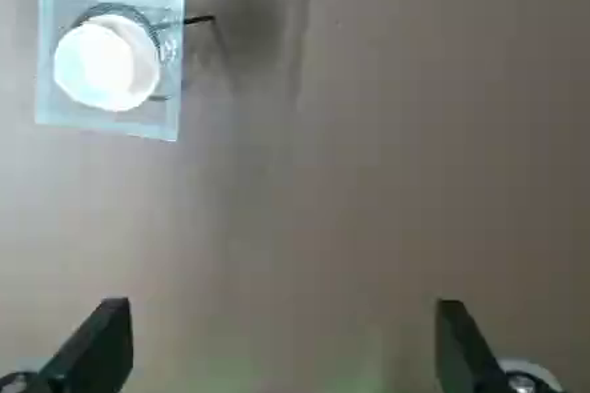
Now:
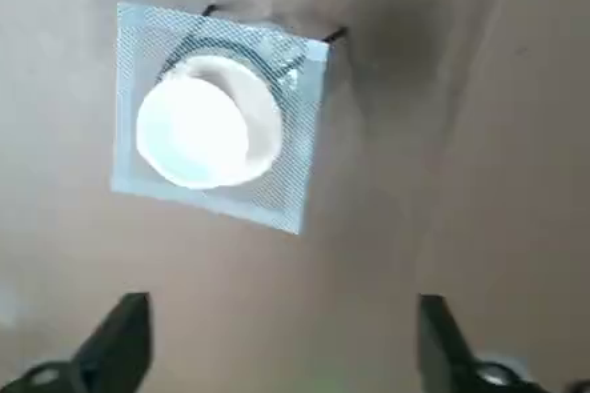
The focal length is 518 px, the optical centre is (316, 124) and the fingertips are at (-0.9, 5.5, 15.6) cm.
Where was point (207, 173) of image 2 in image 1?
[107, 98]
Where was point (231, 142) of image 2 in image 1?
[124, 73]
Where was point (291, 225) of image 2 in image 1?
[170, 136]
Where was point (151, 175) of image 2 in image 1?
[65, 104]
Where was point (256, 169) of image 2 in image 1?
[143, 96]
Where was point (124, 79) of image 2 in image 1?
[44, 33]
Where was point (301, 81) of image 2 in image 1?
[174, 39]
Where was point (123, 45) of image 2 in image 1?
[44, 10]
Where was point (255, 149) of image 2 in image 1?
[141, 80]
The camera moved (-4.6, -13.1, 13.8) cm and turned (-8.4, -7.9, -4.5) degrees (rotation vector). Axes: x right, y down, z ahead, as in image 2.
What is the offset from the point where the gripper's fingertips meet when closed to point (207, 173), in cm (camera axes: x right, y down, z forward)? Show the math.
Match in image 1: (107, 98)
Lens distortion: small
Corrected for the turn = (107, 98) rotated by (8.4, 7.9, 4.5) degrees = (188, 10)
Shift in y = 10 - 173 = -163 px
Pixels from centre = 10 - 124 = -114 px
Depth = (focal length * move down - pixels from centre * move ahead) / shift = (518 * (-13.1) - (-114) * 13.8) / (-163) = (-6785.8 - (-1573.2)) / (-163) = -5212.6 / (-163) = 32.0 cm
Right of the camera = (x - centre x) * depth / focal length = (207 - 316) * 32.0 / 518 = -6.7 cm
Down from the camera = (y - centre y) * depth / focal length = (173 - 124) * 32.0 / 518 = 3.0 cm
From the fingertips = (right, down, depth) - fingertips = (-6.7, 3.0, 32.0) - (-0.9, 5.5, 15.6) = (-5.8, -2.5, 16.4) cm
Would closing now pinch that exact spot? no
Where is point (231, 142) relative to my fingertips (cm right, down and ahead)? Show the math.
Match in image 1: (124, 73)
Lens distortion: small
Corrected for the turn = (124, 73) rotated by (8.4, 7.9, 4.5) degrees = (205, -14)
Shift in y = -14 - 142 = -156 px
Pixels from centre = -14 - 124 = -138 px
Depth = (focal length * move down - pixels from centre * move ahead) / shift = (518 * (-13.1) - (-138) * 13.8) / (-156) = (-6785.8 - (-1904.4)) / (-156) = -4881.4 / (-156) = 31.3 cm
Right of the camera = (x - centre x) * depth / focal length = (231 - 316) * 31.3 / 518 = -5.1 cm
Down from the camera = (y - centre y) * depth / focal length = (142 - 124) * 31.3 / 518 = 1.1 cm
From the fingertips = (right, down, depth) - fingertips = (-5.1, 1.1, 31.3) - (-0.9, 5.5, 15.6) = (-4.2, -4.4, 15.7) cm
Would closing now pinch that exact spot? no
